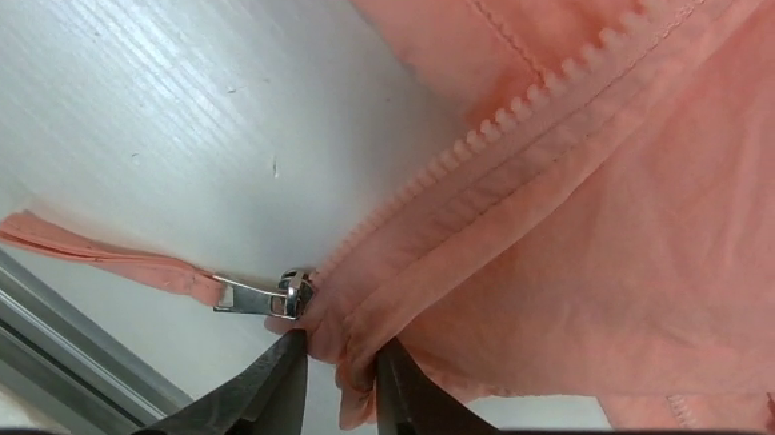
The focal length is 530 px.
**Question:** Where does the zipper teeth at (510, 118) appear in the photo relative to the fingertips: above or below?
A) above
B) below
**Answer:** A

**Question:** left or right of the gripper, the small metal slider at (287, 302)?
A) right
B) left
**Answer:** B

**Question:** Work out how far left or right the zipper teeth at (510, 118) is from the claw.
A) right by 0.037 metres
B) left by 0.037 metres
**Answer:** A

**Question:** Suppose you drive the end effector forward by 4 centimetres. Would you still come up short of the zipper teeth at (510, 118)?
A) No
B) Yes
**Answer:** A

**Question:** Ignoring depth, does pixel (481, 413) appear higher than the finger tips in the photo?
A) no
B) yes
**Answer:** A

